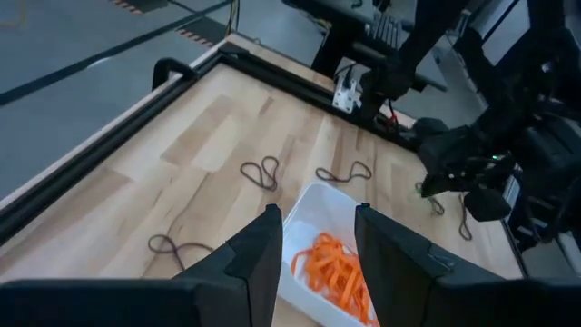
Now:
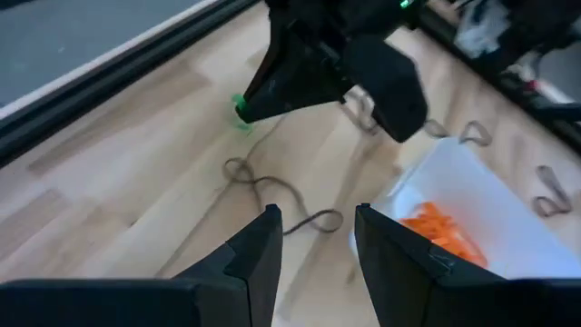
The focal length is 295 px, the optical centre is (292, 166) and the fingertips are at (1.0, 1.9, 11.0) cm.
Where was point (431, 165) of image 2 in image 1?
[309, 203]
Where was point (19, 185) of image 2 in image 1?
out of view
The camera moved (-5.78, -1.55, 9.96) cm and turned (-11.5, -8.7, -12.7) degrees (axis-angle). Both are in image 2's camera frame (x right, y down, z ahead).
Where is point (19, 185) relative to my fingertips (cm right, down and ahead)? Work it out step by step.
Match in image 1: out of view, so can't triangulate
Estimated depth ≈ 21.0 cm
Right of the camera ≈ -19.7 cm
Down from the camera ≈ 1.4 cm
From the fingertips = (right, down, depth) − fingertips = (-19.7, 1.4, 21.0) − (1.0, 1.9, 11.0) = (-20.7, -0.5, 10.0) cm
Between the fingers? no
